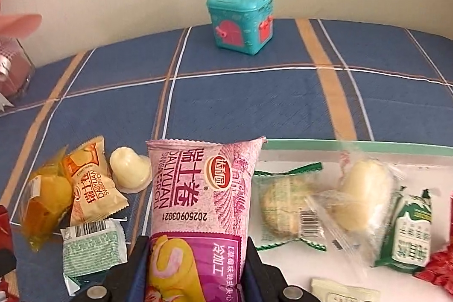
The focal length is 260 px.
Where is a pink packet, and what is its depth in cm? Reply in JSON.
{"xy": [202, 182], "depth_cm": 11.4}
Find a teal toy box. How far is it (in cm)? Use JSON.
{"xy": [240, 10], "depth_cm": 28.5}
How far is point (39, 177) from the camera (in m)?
0.22
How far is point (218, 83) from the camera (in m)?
0.32
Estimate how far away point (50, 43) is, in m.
0.49
